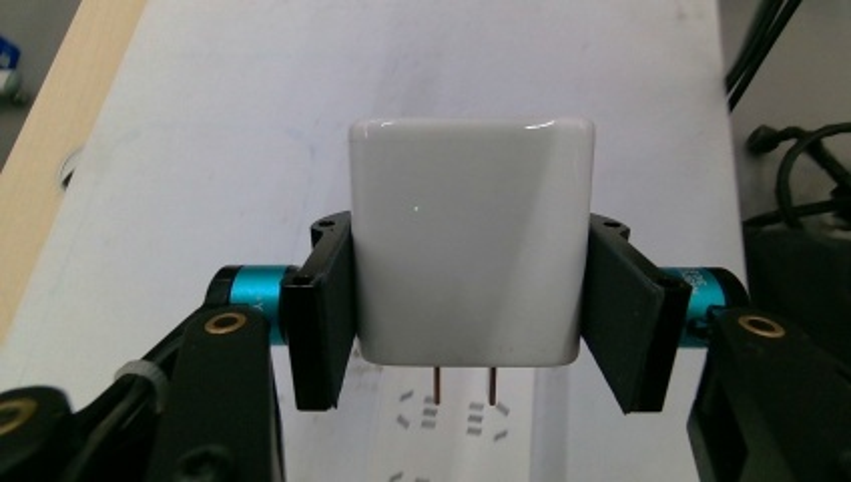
Input: will need to grip the small white plastic charger block, how wide is it
Use inches. Say it as you would aloud.
Output: two inches
